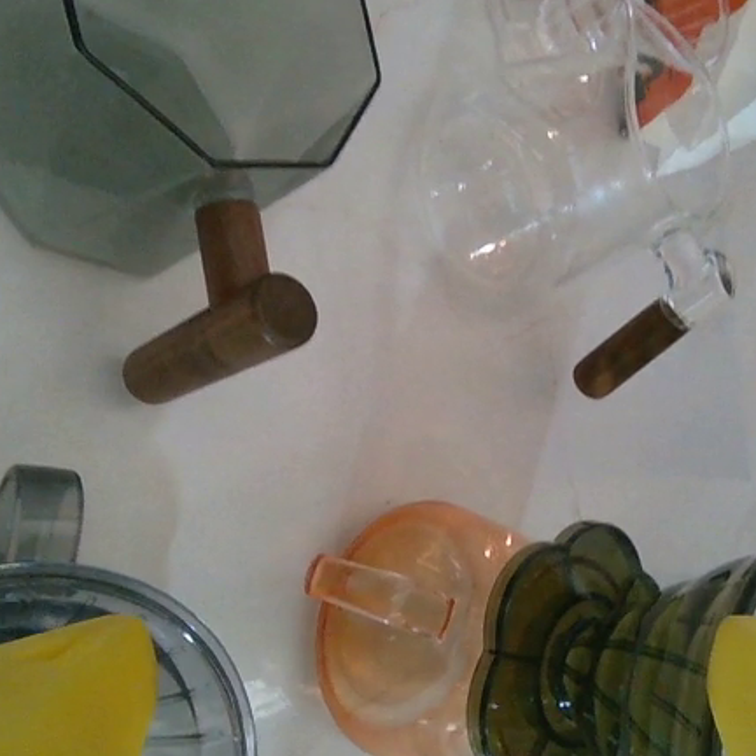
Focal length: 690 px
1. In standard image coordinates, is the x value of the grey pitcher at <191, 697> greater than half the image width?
no
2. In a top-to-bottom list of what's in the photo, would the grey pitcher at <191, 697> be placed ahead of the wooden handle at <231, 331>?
no
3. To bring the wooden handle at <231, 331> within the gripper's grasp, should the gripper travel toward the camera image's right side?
no
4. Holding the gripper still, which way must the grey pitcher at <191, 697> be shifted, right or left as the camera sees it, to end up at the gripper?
right
